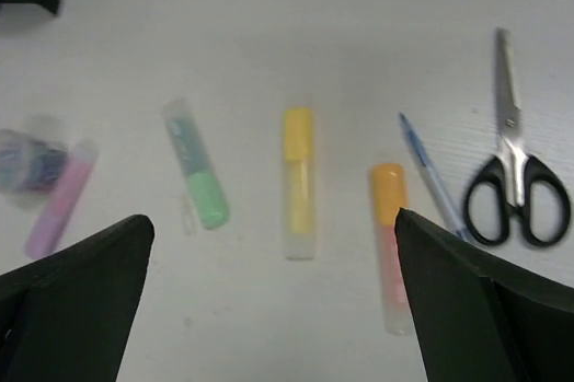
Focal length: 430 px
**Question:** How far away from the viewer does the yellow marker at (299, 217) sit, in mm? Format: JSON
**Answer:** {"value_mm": 326}

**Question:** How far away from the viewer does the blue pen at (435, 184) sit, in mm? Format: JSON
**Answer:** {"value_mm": 305}

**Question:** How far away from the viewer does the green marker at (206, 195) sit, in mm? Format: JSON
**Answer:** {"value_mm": 354}

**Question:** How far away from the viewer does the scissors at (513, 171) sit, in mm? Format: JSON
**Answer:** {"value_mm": 287}

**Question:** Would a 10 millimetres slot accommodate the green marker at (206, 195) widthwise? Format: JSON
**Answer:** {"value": false}

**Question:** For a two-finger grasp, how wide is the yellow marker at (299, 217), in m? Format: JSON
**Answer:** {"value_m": 0.022}

